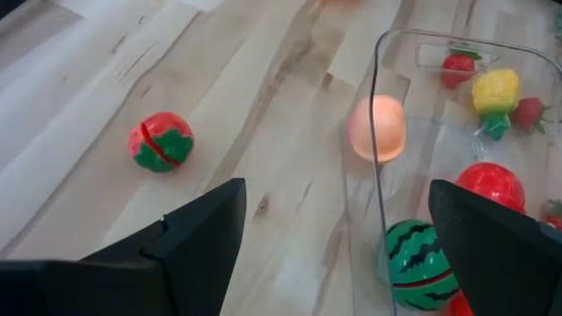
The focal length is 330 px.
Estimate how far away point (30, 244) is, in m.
0.223
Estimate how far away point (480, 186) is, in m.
0.269
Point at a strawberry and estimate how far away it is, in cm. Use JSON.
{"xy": [525, 117], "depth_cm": 36.4}
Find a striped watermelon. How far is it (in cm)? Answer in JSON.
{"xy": [159, 143], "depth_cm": 23.4}
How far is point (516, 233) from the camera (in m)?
0.069
